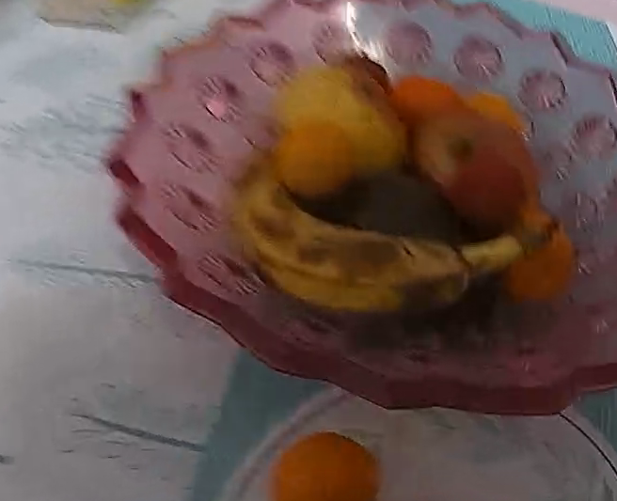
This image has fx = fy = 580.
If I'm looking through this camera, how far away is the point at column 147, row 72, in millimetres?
413 mm
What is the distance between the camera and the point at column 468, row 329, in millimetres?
242 mm
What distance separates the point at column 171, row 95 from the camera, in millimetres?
289 mm
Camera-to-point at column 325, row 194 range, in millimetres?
245 mm
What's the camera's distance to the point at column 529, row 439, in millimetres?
236 mm
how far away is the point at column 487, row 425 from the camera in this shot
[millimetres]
240 mm
